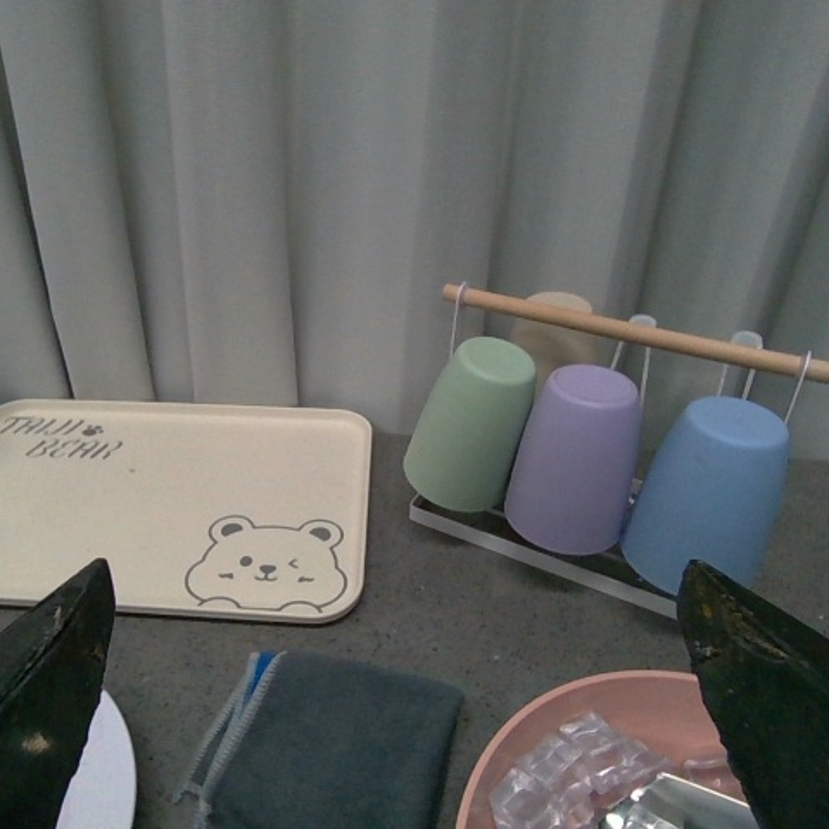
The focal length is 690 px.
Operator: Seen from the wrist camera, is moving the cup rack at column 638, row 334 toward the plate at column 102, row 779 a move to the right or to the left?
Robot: left
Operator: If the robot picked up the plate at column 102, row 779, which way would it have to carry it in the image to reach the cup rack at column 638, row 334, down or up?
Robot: up
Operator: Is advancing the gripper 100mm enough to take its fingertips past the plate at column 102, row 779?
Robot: no
